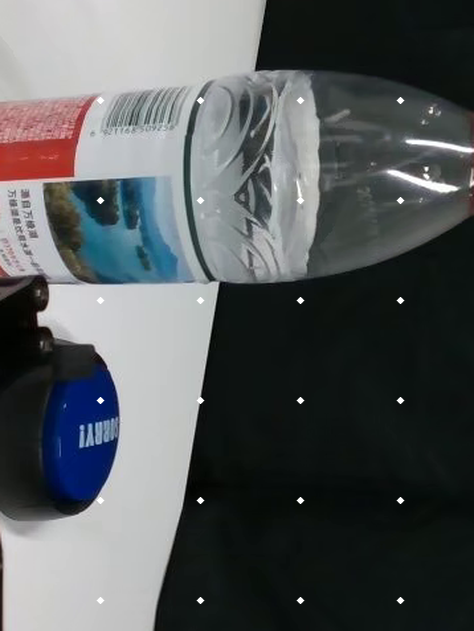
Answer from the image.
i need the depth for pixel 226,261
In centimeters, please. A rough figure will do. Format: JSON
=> {"answer_cm": 24}
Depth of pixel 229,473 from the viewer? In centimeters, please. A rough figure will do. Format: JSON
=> {"answer_cm": 62}
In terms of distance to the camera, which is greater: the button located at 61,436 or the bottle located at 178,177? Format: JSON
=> {"answer": "button"}
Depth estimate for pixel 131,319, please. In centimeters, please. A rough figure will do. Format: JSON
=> {"answer_cm": 50}
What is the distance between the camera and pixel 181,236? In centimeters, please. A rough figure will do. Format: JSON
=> {"answer_cm": 23}
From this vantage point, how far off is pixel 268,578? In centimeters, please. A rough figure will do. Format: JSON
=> {"answer_cm": 55}
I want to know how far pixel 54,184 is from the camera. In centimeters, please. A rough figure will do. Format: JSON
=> {"answer_cm": 24}
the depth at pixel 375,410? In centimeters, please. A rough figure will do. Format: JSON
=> {"answer_cm": 59}
